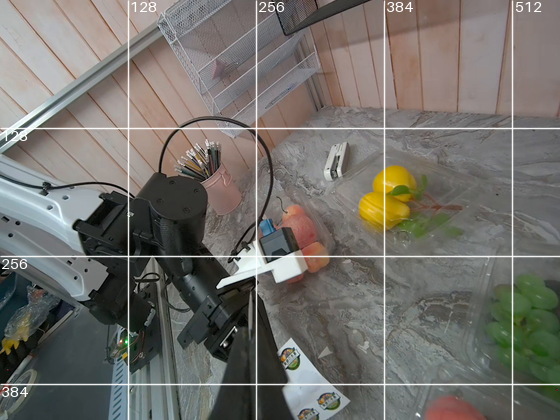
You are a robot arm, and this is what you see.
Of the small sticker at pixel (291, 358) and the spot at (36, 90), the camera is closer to the small sticker at pixel (291, 358).
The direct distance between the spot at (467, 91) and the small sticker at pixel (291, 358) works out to 573mm.
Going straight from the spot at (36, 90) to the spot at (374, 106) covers 897mm.
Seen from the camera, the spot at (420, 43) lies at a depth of 522mm.
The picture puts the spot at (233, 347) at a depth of 82mm.
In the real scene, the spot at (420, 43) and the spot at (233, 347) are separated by 647mm, point to point.
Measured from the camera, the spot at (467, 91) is 513mm away.
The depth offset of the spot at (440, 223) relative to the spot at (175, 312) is -111mm.
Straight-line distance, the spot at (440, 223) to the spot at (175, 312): 506mm.
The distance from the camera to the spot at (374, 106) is 718mm.
